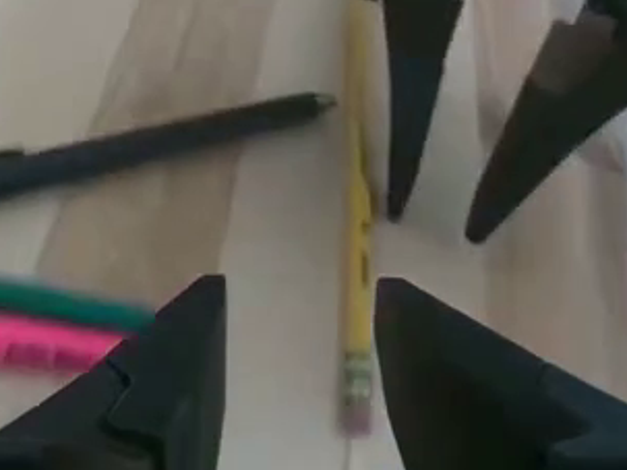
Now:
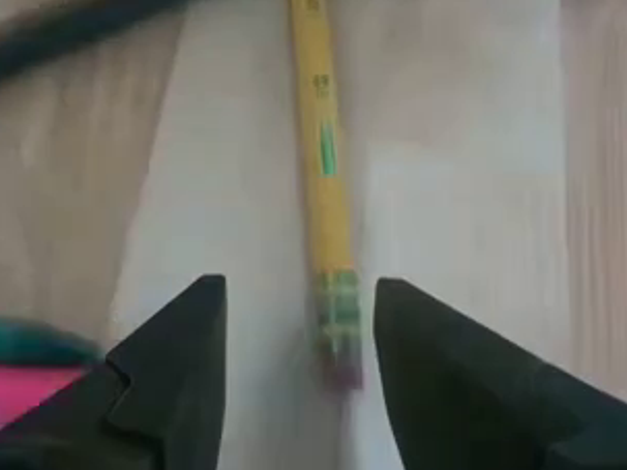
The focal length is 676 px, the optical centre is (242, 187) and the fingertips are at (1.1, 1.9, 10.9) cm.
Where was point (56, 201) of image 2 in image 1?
[168, 247]
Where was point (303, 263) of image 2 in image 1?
[337, 342]
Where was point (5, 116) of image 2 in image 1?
[132, 187]
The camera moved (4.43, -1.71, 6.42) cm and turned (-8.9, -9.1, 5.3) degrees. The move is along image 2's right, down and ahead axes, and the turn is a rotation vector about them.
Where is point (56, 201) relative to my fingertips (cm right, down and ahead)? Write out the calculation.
Match in image 1: (168, 247)
Lens distortion: small
Without the rotation = (168, 247) rotated by (8.9, 9.1, -5.3) degrees = (277, 143)
Parallax in x = 277 - 56 = 221 px
Pixels from centre = 277 - 242 = 35 px
Depth = (focal length * move right - pixels from centre * move ahead) / parallax = (676 * 4.43 - 35 * 6.42) / 221 = (2994.68 - 224.7) / 221 = 2769.98 / 221 = 12.5 cm
Right of the camera = (x - centre x) * depth / focal length = (56 - 242) * 12.5 / 676 = -3.4 cm
Down from the camera = (y - centre y) * depth / focal length = (201 - 187) * 12.5 / 676 = 0.3 cm
From the fingertips = (right, down, depth) - fingertips = (-3.4, 0.3, 12.5) - (1.1, 1.9, 10.9) = (-4.5, -1.6, 1.6) cm
Between the fingers? no
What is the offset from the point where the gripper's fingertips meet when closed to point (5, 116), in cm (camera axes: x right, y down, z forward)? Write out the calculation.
Match in image 1: (132, 187)
Lens distortion: small
Without the rotation = (132, 187) rotated by (8.9, 9.1, -5.3) degrees = (235, 87)
Parallax in x = 235 - 5 = 230 px
Pixels from centre = 235 - 242 = -7 px
Depth = (focal length * move right - pixels from centre * move ahead) / parallax = (676 * 4.43 - (-7) * 6.42) / 230 = (2994.68 - (-44.94)) / 230 = 3039.62 / 230 = 13.2 cm
Right of the camera = (x - centre x) * depth / focal length = (5 - 242) * 13.2 / 676 = -4.6 cm
Down from the camera = (y - centre y) * depth / focal length = (116 - 187) * 13.2 / 676 = -1.4 cm
From the fingertips = (right, down, depth) - fingertips = (-4.6, -1.4, 13.2) - (1.1, 1.9, 10.9) = (-5.7, -3.3, 2.3) cm
Between the fingers? no
